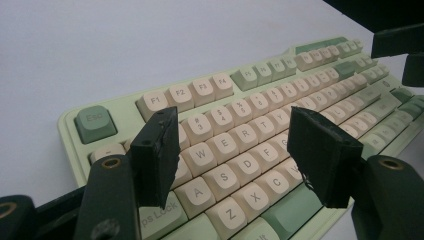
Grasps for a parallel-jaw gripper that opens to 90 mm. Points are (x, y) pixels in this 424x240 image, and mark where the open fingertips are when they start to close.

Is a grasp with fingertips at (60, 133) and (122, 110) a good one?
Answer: Yes

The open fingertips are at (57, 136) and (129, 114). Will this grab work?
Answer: Yes

